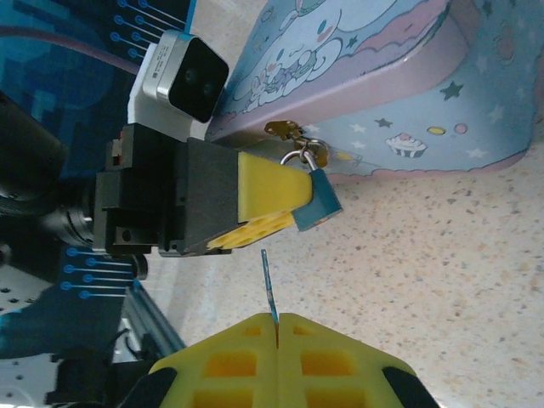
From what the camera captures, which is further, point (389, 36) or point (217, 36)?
point (217, 36)

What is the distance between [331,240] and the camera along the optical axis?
0.26m

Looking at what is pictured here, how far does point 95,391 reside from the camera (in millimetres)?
416

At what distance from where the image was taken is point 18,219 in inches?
8.40

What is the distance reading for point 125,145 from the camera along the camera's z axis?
16.6cm

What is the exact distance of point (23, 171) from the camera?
0.599ft

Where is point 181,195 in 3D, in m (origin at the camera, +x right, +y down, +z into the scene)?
(-0.049, -0.007, 0.178)

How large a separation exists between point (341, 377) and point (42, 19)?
0.83 m

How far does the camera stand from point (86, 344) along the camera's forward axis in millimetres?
730

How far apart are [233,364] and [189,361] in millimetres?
11

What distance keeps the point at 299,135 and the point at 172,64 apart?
0.270 feet

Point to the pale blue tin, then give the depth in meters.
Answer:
(374, 76), 0.110 meters

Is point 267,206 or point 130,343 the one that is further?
point 130,343

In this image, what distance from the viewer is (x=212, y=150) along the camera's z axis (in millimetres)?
168

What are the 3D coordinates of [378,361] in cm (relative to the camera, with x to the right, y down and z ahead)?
(2.1, 3.1, 6.5)

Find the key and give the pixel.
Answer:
(269, 285)

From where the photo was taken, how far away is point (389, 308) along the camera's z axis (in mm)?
206

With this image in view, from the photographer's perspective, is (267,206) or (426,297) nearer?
(267,206)

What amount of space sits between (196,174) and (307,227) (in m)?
0.06

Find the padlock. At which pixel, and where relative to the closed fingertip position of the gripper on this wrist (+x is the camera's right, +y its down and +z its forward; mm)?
(320,210), offset (22, -33, 71)
